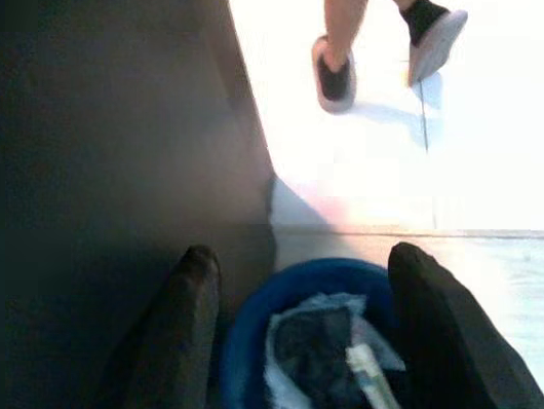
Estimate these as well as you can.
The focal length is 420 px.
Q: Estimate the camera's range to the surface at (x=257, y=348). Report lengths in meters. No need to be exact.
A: 0.61 meters
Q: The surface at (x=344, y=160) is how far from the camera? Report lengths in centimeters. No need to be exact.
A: 96 centimeters
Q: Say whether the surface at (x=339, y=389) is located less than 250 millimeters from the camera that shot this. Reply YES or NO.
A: NO
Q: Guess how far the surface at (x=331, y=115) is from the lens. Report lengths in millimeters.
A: 1033 millimeters
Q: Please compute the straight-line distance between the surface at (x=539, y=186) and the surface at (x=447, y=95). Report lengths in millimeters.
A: 301 millimeters
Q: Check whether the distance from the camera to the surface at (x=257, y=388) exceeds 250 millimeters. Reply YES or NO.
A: YES
